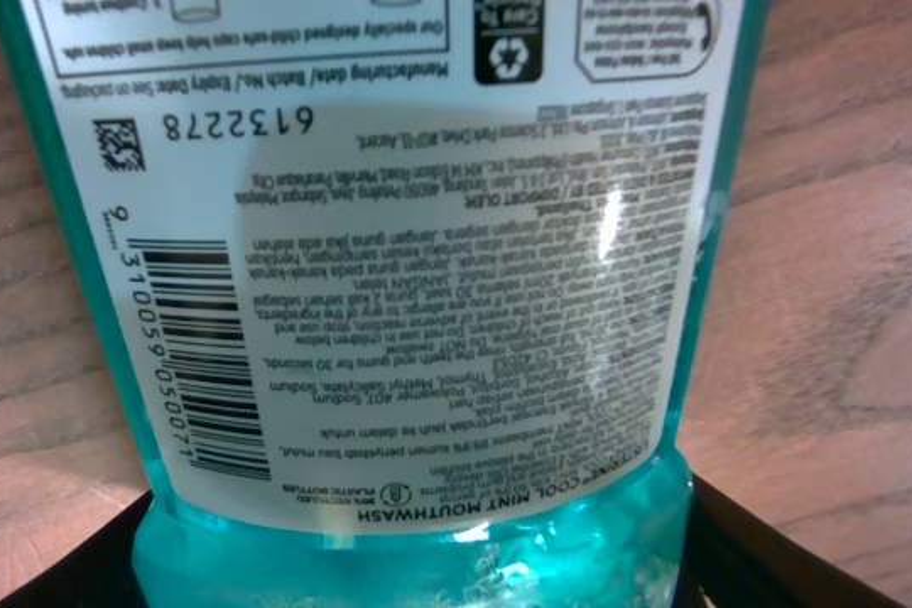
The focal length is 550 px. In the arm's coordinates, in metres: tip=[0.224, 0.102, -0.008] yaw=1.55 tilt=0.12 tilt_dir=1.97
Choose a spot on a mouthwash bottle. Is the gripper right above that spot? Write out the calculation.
Mouthwash bottle: at (424, 254)
Going straight down, the gripper lands at: (396, 472)
Offset right in the picture ≈ 0.000 m
Offset up in the picture ≈ 0.052 m
Picture right, in the arm's axes = (cos(yaw), sin(yaw)) = (cos(1.55), sin(1.55)) = (0.021, 1.000)
Picture up, in the arm's axes = (-sin(yaw), cos(yaw)) = (-1.000, 0.021)
Move = offset right · picture right + offset up · picture up = 0.000 · (0.021, 1.000) + 0.052 · (-1.000, 0.021) = (-0.052, 0.001) m
Goal = tip + move = (0.224, 0.102) + (-0.052, 0.001) = (0.172, 0.103) m
Distance to move = √((-0.052)² + 0.001²) = 0.052 m
Lined up (within 0.02 m)? 0.052 ≥ 0.02, so no
